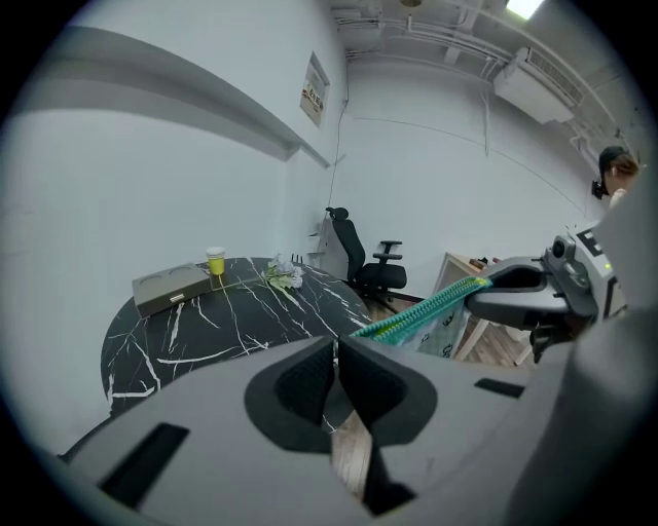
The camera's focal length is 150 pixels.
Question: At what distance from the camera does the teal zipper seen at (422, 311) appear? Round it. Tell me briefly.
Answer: The camera sees the teal zipper seen at (422, 311) at a depth of 11cm.

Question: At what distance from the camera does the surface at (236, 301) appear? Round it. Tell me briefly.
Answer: The camera sees the surface at (236, 301) at a depth of 42cm.

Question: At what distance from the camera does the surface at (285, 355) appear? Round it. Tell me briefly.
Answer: The camera sees the surface at (285, 355) at a depth of 7cm.

